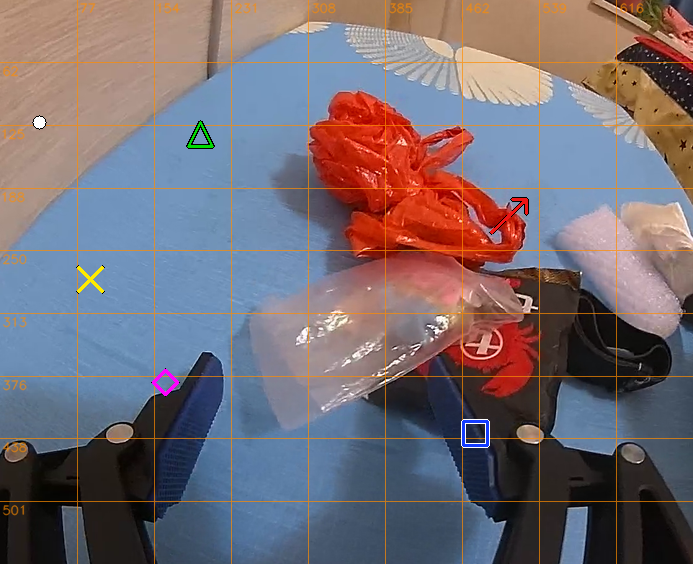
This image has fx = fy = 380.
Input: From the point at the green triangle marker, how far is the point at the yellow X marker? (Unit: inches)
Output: 4.8
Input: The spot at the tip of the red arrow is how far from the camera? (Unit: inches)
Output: 9.0
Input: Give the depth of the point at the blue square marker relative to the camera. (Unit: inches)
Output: 3.1
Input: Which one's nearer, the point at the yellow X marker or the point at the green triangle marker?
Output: point at the yellow X marker
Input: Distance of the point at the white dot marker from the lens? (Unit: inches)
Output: 5.3
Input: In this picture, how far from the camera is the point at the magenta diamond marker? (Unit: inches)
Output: 5.1
